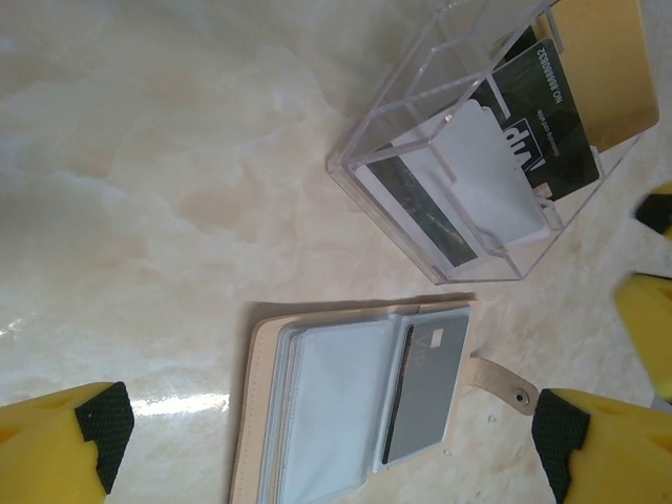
how far is it the snap strap seen at <504, 383> to the box seen at <362, 179>
Answer in centimetres. No need to be exact. Say it as you would aloud.
eighteen centimetres
Tell me which of the snap strap seen at <504, 383> and the box seen at <362, 179> sits nearer to the lens.
the box
Please give distance of the surface at <550, 76> from the surface at <276, 100>. Answer in centimetres. No need to be exact. Say it as you would aloud.
eleven centimetres
Work out which of the surface at <105, 61> and the surface at <276, 100> is closer to the camera.
the surface at <105, 61>
